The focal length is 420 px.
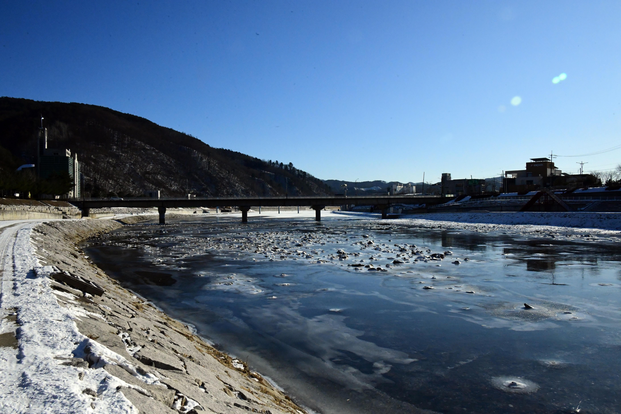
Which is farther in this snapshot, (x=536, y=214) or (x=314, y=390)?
(x=536, y=214)

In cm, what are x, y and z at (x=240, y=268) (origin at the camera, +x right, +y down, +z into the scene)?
(-361, 319, 2142)

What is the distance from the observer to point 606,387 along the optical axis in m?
7.02

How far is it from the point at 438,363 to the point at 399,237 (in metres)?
36.3

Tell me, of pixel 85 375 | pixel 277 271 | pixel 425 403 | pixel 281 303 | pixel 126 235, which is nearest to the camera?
pixel 85 375

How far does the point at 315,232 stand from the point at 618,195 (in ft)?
193

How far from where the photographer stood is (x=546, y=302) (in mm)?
13188

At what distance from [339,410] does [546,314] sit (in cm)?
814

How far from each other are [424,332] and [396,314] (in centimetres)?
180

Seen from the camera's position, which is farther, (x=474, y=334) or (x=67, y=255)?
(x=67, y=255)

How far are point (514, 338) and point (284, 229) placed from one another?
54.3m

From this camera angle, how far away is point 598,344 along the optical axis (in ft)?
30.0

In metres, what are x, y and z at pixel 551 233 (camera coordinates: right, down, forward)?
(26.47, 2.92, 45.72)

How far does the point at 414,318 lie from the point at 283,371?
192 inches

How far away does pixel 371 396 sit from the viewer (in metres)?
7.03

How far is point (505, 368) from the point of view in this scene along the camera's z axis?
7996mm

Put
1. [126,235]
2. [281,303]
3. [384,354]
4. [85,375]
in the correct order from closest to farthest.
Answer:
[85,375], [384,354], [281,303], [126,235]

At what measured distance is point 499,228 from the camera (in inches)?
2339

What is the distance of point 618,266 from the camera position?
20.8 m

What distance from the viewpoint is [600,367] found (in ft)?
26.0

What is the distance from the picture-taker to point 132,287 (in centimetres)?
1691

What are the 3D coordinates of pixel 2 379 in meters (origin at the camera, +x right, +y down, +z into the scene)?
(-3.29, 1.85, 4.46)

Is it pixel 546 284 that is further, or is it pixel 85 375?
pixel 546 284
